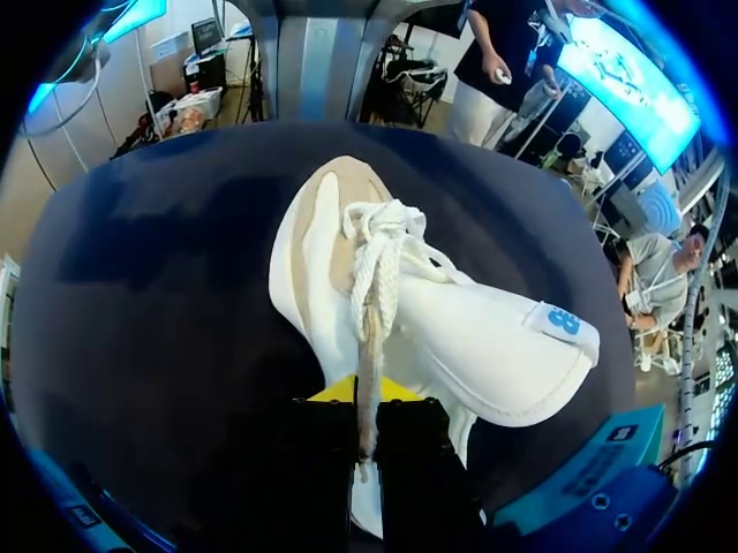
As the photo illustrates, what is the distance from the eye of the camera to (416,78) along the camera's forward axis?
4.481ft

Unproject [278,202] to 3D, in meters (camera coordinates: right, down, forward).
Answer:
(-0.110, -0.100, 0.277)

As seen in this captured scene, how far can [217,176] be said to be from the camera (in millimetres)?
278

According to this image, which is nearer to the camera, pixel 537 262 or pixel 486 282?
pixel 486 282

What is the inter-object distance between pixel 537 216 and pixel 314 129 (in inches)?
18.17

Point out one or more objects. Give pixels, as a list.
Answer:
- laces (381, 248)

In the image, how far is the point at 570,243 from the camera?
0.397 meters

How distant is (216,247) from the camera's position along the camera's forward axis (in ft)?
0.778

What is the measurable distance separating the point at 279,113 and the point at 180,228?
601 millimetres

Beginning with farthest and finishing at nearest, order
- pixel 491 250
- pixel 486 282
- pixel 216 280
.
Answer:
1. pixel 491 250
2. pixel 486 282
3. pixel 216 280

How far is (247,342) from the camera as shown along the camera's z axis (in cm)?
20.6

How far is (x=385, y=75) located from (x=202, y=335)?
84.97 inches

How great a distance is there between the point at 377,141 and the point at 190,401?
1.484 ft

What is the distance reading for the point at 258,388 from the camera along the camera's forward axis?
191 millimetres

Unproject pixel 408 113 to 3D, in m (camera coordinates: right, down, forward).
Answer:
(0.397, -1.610, 1.894)

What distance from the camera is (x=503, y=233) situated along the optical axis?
0.341 meters

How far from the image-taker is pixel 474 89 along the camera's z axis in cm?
67.2

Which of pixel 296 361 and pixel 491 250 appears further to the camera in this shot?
pixel 491 250
